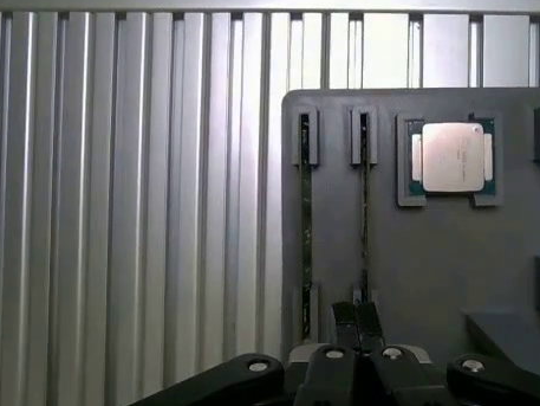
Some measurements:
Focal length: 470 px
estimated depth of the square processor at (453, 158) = 28 cm
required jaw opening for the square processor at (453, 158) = 4 cm
